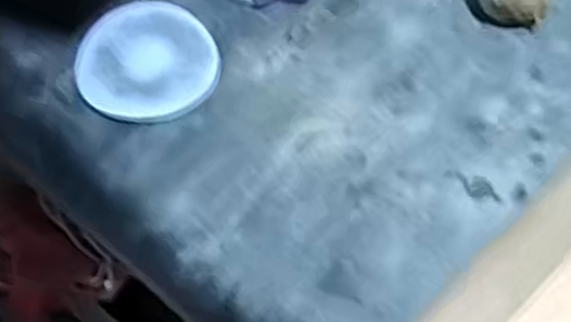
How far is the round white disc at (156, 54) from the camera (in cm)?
64.0
